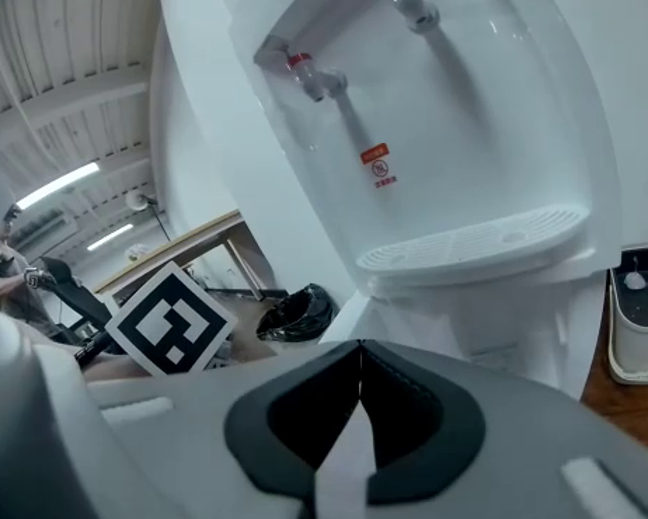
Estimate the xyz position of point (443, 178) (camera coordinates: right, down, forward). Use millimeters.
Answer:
(109, -74, 165)

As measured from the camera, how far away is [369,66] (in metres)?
0.150

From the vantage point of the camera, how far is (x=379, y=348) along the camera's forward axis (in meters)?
0.096

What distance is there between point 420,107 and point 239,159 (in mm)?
696

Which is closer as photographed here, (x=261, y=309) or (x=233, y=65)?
(x=233, y=65)

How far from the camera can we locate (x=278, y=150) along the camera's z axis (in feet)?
1.719

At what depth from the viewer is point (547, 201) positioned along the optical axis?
4.25 inches

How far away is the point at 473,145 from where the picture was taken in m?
0.132

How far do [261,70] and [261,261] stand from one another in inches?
60.55

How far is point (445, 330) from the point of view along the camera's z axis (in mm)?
223

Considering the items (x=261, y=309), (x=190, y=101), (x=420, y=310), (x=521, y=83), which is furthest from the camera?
(x=261, y=309)

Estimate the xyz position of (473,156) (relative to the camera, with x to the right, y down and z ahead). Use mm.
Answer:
(124, -87, 137)

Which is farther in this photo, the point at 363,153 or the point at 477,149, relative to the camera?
the point at 363,153

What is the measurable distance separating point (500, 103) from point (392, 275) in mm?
184

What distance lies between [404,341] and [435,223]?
184 millimetres

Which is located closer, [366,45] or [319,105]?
[366,45]

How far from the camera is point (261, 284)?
6.410 feet

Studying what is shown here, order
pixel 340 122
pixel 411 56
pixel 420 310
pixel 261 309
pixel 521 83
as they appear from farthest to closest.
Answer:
1. pixel 261 309
2. pixel 420 310
3. pixel 340 122
4. pixel 411 56
5. pixel 521 83

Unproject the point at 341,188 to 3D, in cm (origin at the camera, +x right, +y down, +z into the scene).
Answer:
(1.9, -8.4, 24.0)

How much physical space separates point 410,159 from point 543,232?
133 millimetres

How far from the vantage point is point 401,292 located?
235mm

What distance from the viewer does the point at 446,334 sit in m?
0.226

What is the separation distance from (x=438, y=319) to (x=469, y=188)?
152 mm
